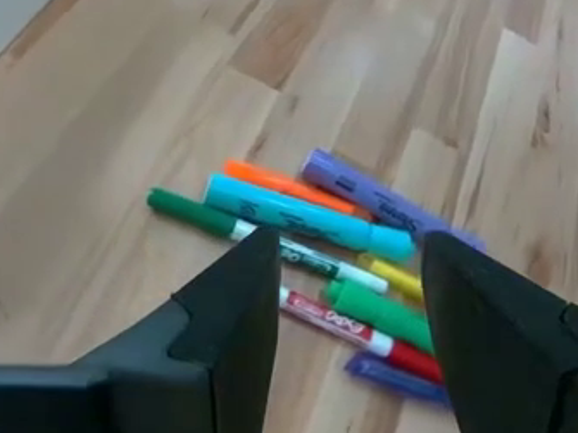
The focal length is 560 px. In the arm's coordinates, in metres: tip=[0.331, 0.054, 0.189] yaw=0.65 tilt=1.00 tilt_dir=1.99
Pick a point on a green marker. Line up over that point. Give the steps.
Green marker: at (209, 211)
Spot straight below the gripper: (201, 423)
Gap right in the image ~ -0.009 m
Gap up in the image ~ 0.099 m
Image right, in the arm's axes = (cos(yaw), sin(yaw)) = (cos(0.65), sin(0.65)) = (0.796, 0.605)
Image up, in the arm's axes = (-sin(yaw), cos(yaw)) = (-0.605, 0.796)
Move = gap right * image right + gap up * image up = -0.009 * (0.796, 0.605) + 0.099 * (-0.605, 0.796) = (-0.067, 0.073) m
New position = tip + move = (0.331, 0.054) + (-0.067, 0.073) = (0.264, 0.127) m
Length of the move = sqrt((-0.067)**2 + 0.073**2) = 0.099 m
Lined up already (within 0.02 m)? 0.099 >= 0.02, so no
